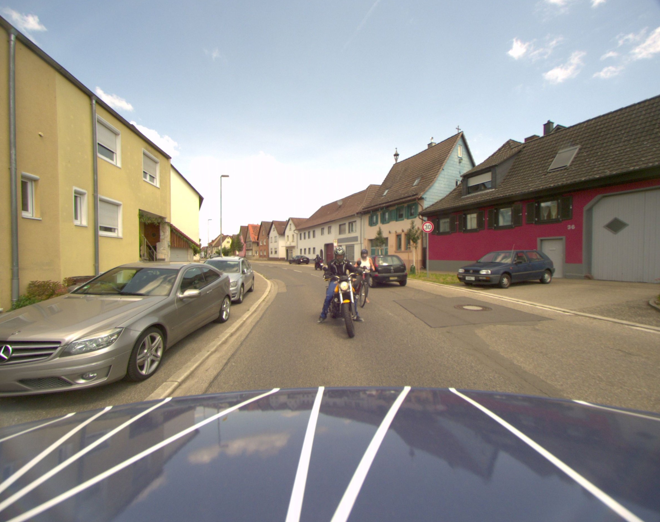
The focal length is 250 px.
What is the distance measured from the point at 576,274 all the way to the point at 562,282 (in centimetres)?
92

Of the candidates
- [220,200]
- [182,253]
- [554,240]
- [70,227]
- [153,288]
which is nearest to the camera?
[153,288]

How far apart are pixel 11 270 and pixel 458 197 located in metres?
21.3

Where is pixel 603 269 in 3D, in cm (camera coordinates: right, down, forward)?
(1186, 35, 1148)

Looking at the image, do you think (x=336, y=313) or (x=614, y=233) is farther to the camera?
(x=614, y=233)

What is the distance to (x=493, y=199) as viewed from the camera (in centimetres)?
1471

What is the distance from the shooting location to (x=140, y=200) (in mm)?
11051

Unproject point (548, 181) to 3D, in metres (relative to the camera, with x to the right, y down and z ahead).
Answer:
(10.83, -3.94, 13.03)

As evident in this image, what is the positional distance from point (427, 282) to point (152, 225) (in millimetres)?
14941

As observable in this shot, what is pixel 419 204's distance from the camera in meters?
20.4

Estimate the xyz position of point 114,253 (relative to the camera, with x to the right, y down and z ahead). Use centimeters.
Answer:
(-818, -28, 935)

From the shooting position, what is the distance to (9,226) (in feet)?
18.5

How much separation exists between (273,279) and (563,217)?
16.8 m

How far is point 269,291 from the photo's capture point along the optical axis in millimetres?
11915

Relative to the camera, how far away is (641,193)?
1046 cm

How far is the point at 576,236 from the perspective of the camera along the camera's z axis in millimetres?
12107

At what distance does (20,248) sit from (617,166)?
20.5m

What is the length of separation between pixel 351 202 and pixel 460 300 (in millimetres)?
27685

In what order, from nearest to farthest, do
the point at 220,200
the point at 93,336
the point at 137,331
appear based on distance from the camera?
the point at 93,336 < the point at 137,331 < the point at 220,200

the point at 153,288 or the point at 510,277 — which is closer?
the point at 153,288

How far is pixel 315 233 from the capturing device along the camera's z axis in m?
41.6

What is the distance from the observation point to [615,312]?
21.0ft

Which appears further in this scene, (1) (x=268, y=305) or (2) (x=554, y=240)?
(2) (x=554, y=240)
